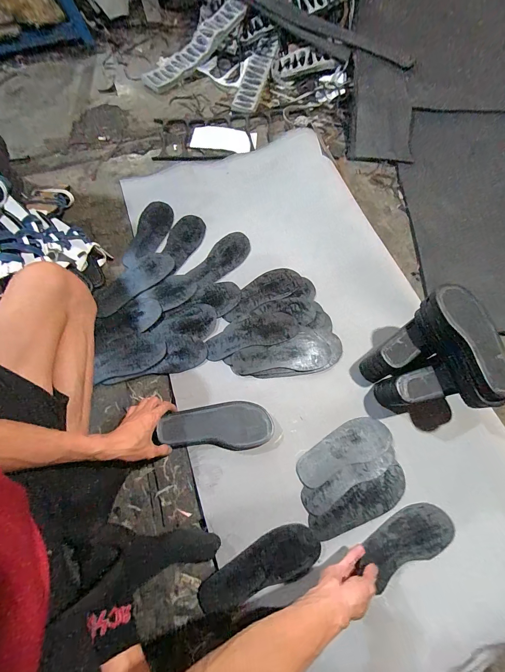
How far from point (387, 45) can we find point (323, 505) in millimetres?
1619

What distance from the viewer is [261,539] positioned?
0.583 m

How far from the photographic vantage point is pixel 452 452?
27.15 inches

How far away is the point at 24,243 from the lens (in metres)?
0.632

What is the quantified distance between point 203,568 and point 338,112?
1551 mm

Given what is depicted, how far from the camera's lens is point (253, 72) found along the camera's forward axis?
4.046ft

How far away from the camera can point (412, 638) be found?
56.0 cm

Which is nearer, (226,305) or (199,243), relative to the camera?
(226,305)

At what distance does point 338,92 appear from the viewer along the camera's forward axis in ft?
3.949

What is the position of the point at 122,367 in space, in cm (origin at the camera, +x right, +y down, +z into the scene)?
(-31.2, 7.7, 70.5)

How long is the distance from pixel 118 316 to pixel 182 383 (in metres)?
0.247

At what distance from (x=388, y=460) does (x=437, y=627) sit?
0.298 meters

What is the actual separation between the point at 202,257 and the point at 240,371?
0.365 m

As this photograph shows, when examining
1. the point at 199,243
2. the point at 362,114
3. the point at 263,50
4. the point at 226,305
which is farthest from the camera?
the point at 263,50

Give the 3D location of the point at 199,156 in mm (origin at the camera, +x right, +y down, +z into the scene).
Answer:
(-187, -631, 1032)

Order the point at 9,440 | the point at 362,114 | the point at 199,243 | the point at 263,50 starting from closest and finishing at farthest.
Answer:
the point at 9,440
the point at 199,243
the point at 362,114
the point at 263,50

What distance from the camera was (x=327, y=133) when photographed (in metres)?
1.148

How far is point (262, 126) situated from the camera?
114.8 cm

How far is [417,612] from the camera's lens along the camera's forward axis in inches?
22.89

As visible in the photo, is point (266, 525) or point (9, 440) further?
point (266, 525)

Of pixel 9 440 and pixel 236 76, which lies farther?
pixel 236 76

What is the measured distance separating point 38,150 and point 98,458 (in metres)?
1.036

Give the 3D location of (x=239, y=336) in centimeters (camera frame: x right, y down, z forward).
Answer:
(-3.3, 0.2, 75.6)
